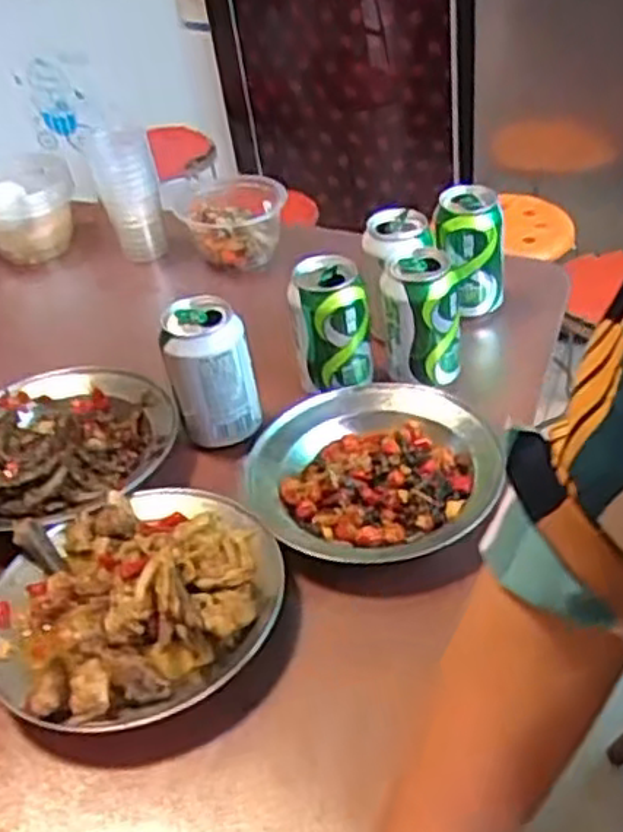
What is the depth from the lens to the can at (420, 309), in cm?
74.0
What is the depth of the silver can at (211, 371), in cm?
69.8
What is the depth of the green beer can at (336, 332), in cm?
72.9
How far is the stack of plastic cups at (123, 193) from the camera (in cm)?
94.0
